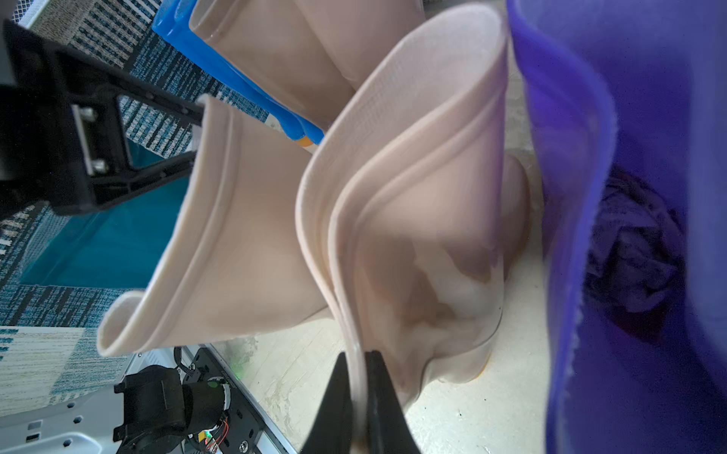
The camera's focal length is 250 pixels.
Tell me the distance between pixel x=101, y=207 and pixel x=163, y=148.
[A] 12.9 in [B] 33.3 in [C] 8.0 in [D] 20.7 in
[D]
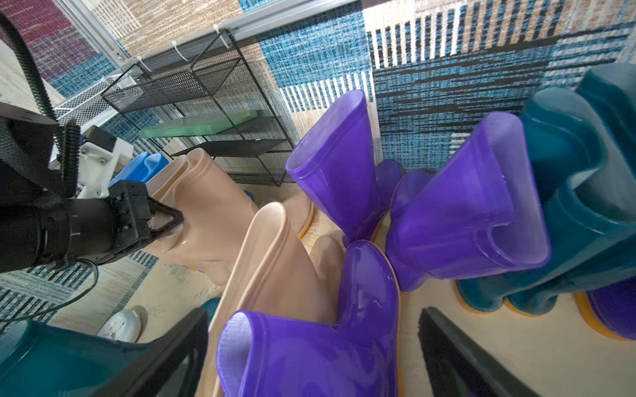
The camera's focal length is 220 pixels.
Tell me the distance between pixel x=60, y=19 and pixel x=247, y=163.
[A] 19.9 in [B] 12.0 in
[A]
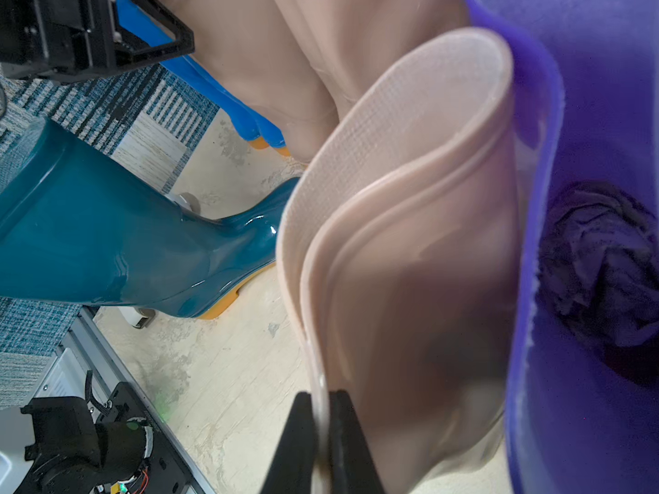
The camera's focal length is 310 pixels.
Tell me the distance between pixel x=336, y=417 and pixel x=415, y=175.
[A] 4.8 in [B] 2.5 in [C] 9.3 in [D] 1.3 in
[B]
